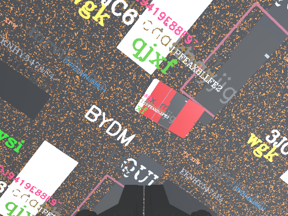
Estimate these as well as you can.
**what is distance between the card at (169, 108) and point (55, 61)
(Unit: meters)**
approx. 0.168 m

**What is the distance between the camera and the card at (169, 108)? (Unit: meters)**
approx. 0.426 m

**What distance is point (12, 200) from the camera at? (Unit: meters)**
approx. 0.466 m

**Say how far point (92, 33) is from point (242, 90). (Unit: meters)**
approx. 0.220 m

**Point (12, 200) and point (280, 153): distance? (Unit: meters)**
approx. 0.414 m

